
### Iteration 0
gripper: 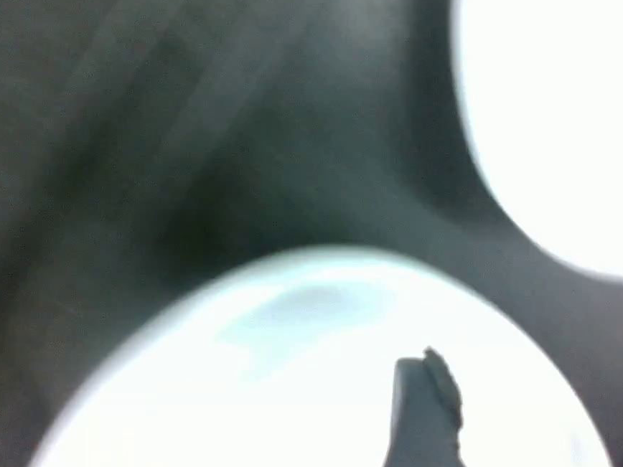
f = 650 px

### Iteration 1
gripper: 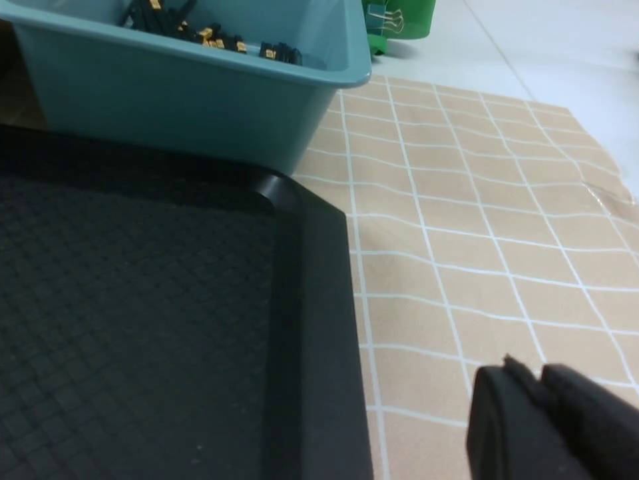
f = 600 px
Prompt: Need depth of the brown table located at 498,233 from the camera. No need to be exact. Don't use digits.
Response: Forty-two centimetres.

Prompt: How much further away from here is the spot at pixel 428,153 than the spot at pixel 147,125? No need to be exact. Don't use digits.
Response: Eleven centimetres.

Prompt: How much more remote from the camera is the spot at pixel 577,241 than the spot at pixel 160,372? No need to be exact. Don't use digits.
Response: Sixteen centimetres.

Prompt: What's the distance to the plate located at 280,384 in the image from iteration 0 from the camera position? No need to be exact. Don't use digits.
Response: Eighteen centimetres.

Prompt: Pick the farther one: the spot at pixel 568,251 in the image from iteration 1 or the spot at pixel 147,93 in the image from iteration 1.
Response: The spot at pixel 568,251 in the image from iteration 1.

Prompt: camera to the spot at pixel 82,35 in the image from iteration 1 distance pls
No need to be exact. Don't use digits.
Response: Thirty-one centimetres.

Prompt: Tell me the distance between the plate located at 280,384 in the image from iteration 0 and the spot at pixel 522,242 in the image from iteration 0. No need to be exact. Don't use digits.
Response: Eight centimetres.

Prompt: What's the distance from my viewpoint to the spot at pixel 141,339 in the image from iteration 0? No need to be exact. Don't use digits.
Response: Eighteen centimetres.

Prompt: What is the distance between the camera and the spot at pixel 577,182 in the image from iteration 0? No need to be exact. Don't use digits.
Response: Seventeen centimetres.

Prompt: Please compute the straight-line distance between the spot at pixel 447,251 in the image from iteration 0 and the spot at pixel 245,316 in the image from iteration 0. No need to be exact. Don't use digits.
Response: Six centimetres.

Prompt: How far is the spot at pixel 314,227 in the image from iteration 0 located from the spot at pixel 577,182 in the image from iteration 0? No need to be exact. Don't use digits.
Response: Seven centimetres.

